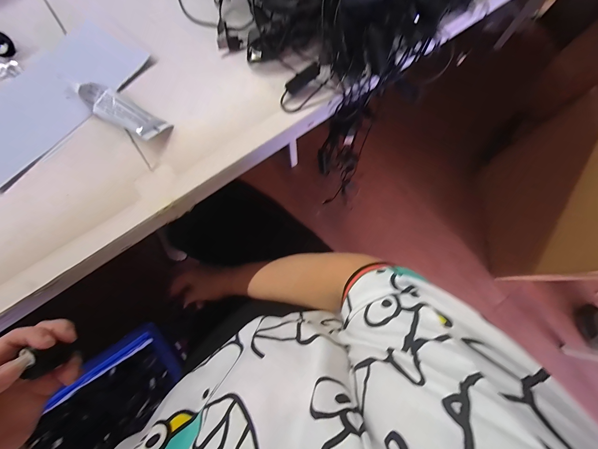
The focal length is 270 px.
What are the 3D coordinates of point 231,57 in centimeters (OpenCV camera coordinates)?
(-8.5, -21.2, 34.4)

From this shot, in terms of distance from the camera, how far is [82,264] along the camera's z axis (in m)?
0.293

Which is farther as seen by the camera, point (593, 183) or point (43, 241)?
point (593, 183)

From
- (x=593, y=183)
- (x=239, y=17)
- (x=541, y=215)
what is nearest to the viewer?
(x=239, y=17)

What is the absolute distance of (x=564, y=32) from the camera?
1.191 metres

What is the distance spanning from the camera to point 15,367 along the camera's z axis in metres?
0.223

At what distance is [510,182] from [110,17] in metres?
1.172

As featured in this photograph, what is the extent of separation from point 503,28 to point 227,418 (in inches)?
64.56

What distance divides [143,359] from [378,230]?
2.951 ft

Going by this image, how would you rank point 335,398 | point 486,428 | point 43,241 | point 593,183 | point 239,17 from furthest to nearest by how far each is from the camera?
point 593,183, point 239,17, point 43,241, point 335,398, point 486,428

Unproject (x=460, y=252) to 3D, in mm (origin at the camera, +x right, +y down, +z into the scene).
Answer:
(622, 109, 1046)

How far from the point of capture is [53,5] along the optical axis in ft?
1.209

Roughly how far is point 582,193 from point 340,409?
888 mm

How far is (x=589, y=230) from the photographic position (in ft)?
2.241

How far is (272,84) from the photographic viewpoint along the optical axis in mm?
327

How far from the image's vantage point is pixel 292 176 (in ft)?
3.671

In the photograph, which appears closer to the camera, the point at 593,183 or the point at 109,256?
the point at 109,256

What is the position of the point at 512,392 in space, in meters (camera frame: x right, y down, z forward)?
(0.101, 0.080, 0.129)

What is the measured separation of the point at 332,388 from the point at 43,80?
0.536 m

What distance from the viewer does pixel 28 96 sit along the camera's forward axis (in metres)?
0.375

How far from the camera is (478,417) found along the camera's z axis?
0.382 ft

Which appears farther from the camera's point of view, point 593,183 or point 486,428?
point 593,183

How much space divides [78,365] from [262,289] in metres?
0.202
